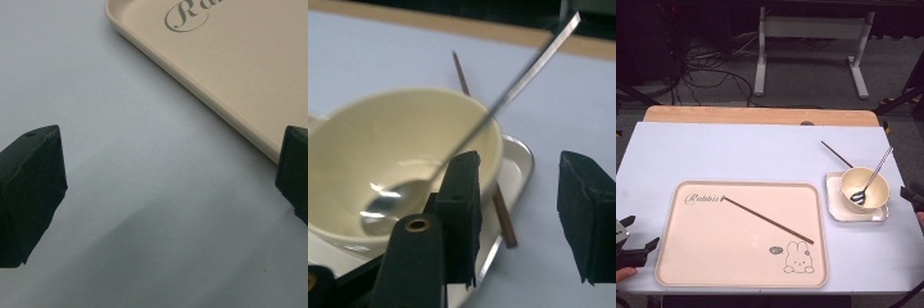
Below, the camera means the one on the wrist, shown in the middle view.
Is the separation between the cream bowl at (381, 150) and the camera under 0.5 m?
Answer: Yes
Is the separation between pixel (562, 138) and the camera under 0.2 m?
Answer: No
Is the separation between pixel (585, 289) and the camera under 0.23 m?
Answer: Yes
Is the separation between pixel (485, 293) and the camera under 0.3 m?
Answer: Yes
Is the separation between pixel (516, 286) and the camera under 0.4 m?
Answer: Yes
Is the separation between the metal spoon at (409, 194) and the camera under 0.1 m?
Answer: No
